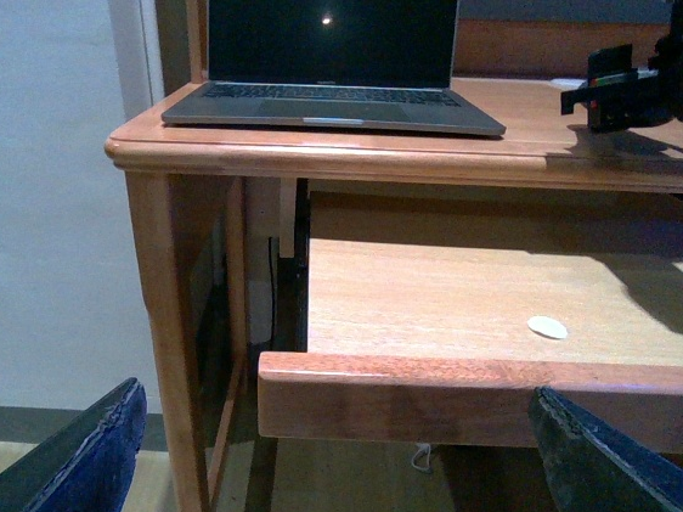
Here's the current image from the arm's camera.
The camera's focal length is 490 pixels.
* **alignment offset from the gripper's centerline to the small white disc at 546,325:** 16cm to the right; 10cm down.
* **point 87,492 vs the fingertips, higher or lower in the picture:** Lower.
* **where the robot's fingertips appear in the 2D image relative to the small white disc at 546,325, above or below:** Below.
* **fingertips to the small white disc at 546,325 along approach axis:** 19cm.
